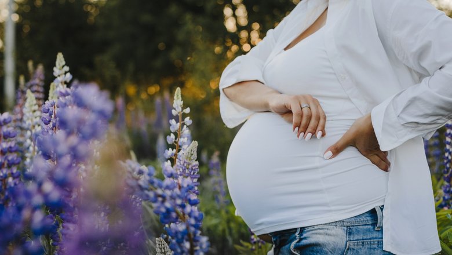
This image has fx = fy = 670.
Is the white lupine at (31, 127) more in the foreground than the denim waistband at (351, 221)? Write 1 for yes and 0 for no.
0
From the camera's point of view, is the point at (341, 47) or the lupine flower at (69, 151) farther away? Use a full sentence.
Of the pair the lupine flower at (69, 151) and the point at (341, 47), the one farther out is the point at (341, 47).
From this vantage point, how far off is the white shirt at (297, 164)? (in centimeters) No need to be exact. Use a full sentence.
From where the picture was taken, the white shirt at (297, 164) is about 132 centimeters away.
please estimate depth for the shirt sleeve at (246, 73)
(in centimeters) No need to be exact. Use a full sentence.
The distance from the camera to the shirt sleeve at (246, 73) is 156 centimeters.
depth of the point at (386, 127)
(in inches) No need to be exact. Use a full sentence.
The point at (386, 127) sits 49 inches from the camera.
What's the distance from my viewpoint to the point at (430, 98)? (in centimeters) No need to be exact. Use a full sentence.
From the lens, the point at (430, 98) is about 123 centimeters away.
